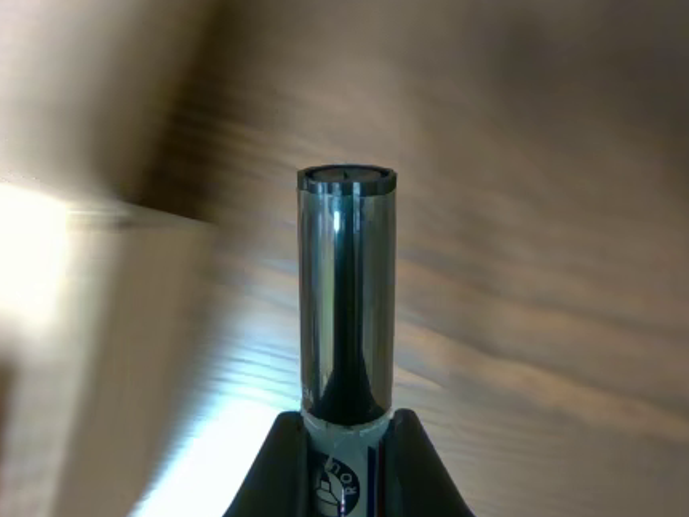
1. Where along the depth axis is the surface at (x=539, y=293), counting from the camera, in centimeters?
22.5
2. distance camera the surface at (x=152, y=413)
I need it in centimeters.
23.4
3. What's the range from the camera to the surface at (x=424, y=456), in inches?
2.9
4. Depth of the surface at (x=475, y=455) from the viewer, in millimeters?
231
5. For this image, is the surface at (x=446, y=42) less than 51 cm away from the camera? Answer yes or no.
yes
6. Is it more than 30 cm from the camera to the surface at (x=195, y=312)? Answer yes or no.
no
